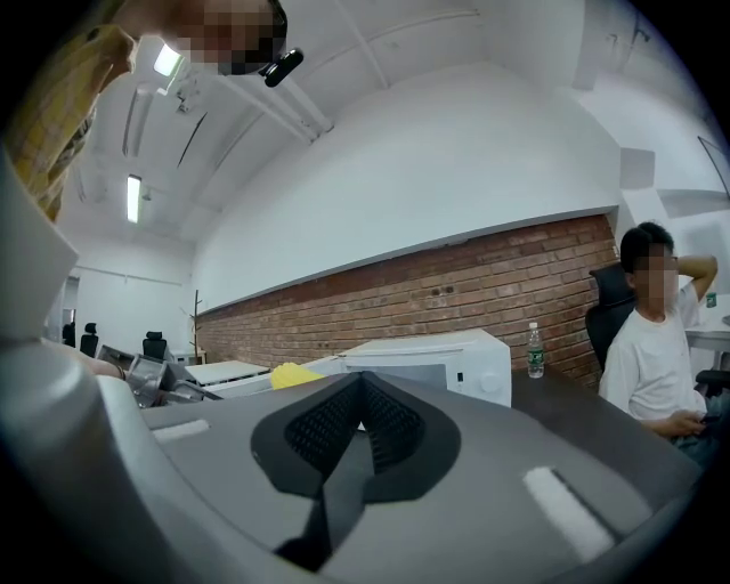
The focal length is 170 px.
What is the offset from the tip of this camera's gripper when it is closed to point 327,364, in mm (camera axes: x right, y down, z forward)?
(-97, 154, 334)

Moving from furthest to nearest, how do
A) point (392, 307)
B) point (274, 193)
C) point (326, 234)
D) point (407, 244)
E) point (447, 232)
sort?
point (274, 193), point (326, 234), point (392, 307), point (407, 244), point (447, 232)

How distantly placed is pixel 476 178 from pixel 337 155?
3.323ft

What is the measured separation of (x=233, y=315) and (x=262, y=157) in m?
1.999

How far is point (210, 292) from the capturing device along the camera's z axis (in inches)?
79.11

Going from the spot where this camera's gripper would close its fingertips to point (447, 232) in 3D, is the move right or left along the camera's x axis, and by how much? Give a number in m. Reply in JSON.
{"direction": "right", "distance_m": 0.386}

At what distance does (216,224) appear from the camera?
2305 mm

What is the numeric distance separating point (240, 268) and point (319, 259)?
115.8 cm

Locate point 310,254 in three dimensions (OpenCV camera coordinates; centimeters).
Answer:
(-36.7, -22.2, 110.5)

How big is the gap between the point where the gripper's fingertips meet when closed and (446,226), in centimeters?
81.9

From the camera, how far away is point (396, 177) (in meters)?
0.887

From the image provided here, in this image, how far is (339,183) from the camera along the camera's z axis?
3.534 feet

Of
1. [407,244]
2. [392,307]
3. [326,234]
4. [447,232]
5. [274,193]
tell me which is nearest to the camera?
[447,232]

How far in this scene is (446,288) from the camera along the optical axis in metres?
0.837

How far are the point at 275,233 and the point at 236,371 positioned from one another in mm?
1268

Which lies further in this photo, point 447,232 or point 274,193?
point 274,193

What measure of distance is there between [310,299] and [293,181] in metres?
1.064

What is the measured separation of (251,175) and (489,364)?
2.955 m

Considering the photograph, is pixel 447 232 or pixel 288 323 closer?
pixel 447 232

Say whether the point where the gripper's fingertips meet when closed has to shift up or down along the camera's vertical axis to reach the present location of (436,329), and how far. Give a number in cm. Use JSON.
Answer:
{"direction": "down", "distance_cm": 15.6}

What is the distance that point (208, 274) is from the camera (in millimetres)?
2158

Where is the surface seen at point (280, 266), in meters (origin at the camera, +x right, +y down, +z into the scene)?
(-0.664, -0.169, 1.245)

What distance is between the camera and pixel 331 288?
115.5cm

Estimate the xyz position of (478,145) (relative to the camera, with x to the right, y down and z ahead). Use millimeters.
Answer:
(620, -790, 687)

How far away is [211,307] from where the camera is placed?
1935 millimetres

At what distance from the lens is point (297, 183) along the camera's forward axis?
4.281ft

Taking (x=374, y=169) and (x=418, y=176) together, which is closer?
(x=418, y=176)
